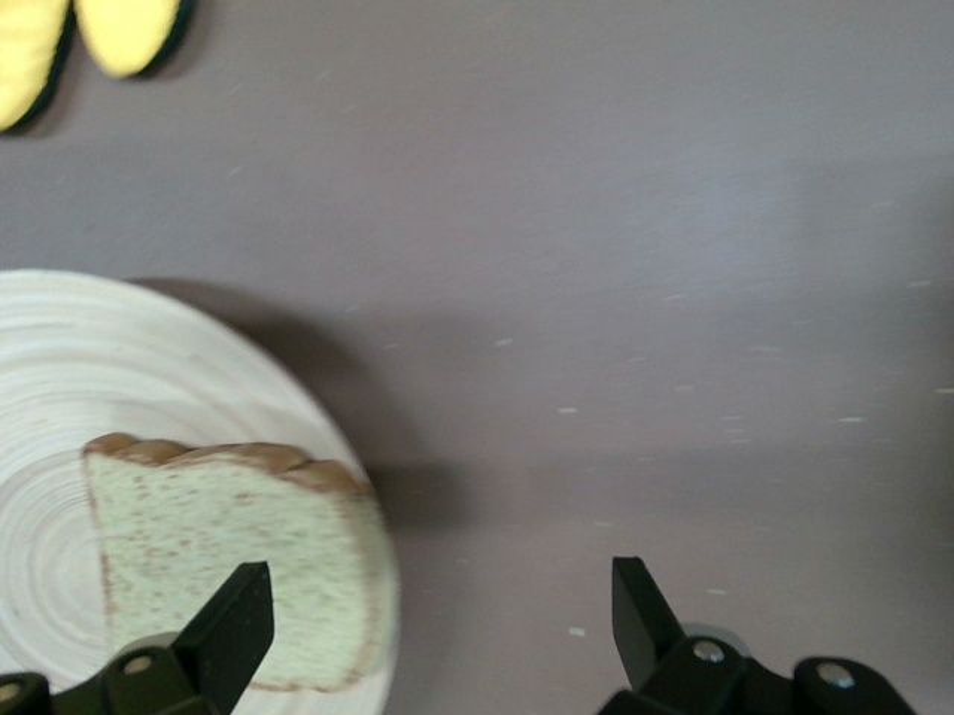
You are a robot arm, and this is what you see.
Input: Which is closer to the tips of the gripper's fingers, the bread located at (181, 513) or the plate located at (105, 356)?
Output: The bread.
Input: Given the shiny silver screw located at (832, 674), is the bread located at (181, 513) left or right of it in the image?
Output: Left.
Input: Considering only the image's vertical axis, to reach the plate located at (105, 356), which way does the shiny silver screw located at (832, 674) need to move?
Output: Up.
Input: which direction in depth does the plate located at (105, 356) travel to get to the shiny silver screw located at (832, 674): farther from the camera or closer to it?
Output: Closer.
